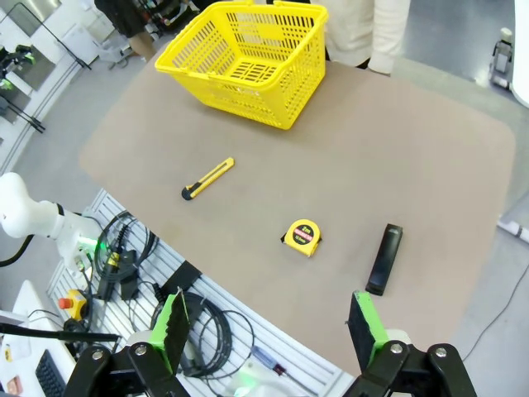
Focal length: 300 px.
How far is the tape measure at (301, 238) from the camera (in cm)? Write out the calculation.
Real span ~ 5.8 cm
Opposite edges: (295, 249), (311, 221)
Apparent span = sqrt((311 - 295)**2 + (249 - 221)**2) = 32 px
Distance from the camera = focal length * real span / apparent span = 300 * 5.8 / 32 = 54.4 cm
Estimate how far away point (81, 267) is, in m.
0.846
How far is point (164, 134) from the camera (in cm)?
79.5
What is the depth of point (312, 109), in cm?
65.9
